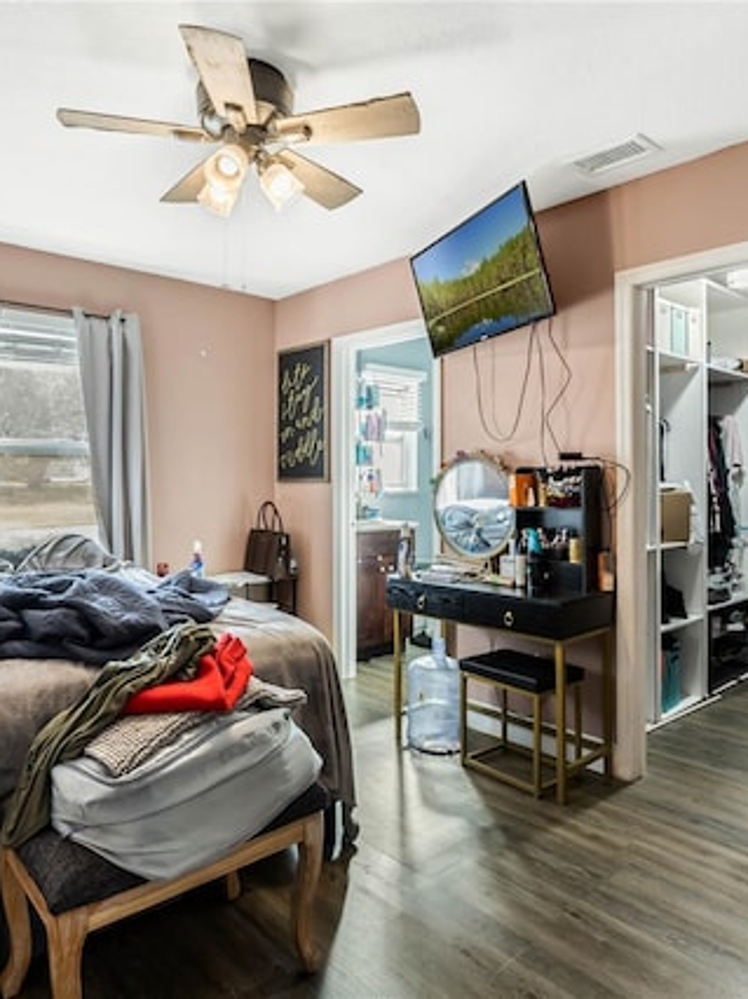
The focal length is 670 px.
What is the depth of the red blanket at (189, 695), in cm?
164.5
